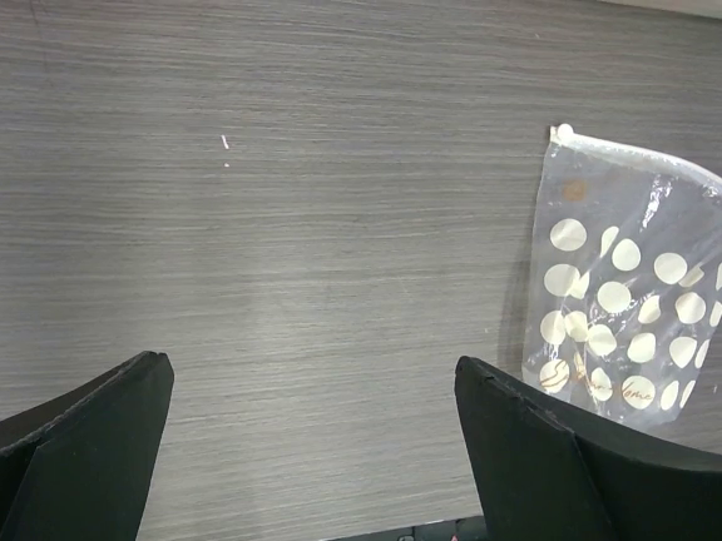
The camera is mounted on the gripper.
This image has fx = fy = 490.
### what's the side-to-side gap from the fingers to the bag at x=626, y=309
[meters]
0.281 m right

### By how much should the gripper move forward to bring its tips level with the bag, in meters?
0.195 m

